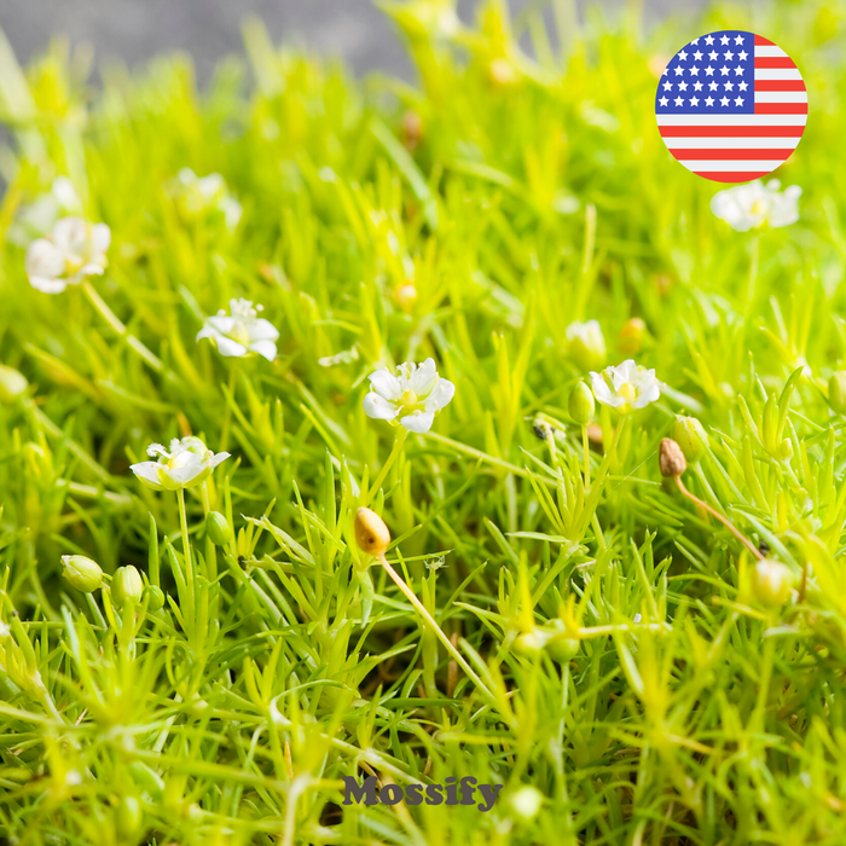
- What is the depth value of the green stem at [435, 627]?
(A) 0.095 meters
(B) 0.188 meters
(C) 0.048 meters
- (A)
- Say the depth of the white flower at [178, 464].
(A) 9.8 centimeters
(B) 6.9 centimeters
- (A)
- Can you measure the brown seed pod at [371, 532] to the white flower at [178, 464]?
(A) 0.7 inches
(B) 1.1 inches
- (A)
